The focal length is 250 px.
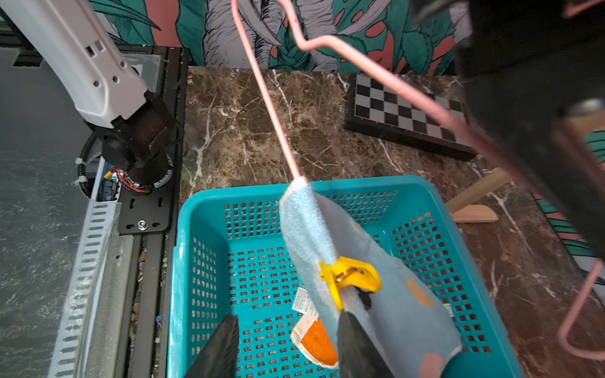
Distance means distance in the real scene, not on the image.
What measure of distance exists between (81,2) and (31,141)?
31.7 cm

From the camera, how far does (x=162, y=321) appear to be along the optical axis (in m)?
0.317

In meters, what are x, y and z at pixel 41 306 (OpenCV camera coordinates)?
(-0.328, 0.137, 0.290)

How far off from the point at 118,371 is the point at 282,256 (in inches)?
9.36

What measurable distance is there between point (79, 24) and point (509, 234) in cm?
68.7

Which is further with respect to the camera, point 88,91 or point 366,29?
point 366,29

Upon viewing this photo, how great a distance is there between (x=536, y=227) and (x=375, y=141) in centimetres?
34.1

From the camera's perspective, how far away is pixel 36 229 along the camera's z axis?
1.064 feet

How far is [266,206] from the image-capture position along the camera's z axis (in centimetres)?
33.1

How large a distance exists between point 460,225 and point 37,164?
2.374 feet

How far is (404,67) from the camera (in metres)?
0.717

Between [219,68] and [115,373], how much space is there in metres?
0.524

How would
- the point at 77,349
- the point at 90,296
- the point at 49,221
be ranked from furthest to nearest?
the point at 49,221
the point at 90,296
the point at 77,349

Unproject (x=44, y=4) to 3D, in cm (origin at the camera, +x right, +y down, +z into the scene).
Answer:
(-20.3, -13.5, 17.8)

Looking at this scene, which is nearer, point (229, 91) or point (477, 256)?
point (477, 256)

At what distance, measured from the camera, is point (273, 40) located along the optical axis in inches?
22.58

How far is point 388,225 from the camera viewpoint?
429 millimetres

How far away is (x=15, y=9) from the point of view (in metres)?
0.176

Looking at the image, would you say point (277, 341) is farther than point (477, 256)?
No

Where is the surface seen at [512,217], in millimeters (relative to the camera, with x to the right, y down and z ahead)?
(407, 50, 520)

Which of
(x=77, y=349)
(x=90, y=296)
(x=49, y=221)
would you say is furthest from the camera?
(x=49, y=221)

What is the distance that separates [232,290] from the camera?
346 millimetres

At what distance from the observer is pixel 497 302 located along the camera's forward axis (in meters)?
0.429
